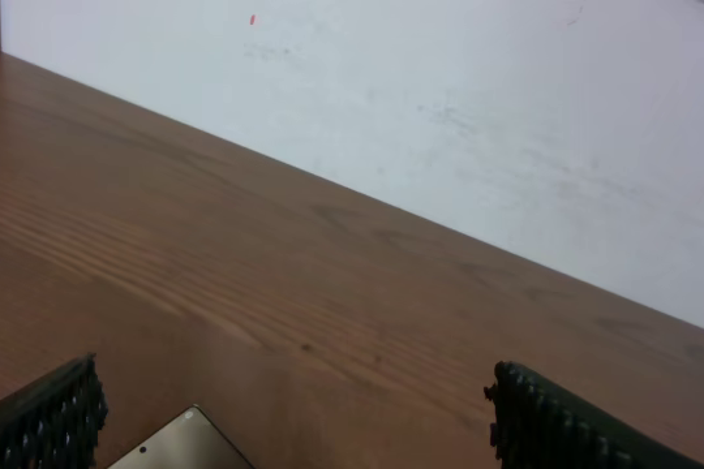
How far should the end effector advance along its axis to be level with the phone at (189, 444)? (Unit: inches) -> 4 inches
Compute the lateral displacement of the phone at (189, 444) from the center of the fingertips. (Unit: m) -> Left: 0.07 metres
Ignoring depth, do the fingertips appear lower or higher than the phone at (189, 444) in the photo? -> Higher
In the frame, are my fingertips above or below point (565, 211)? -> Below
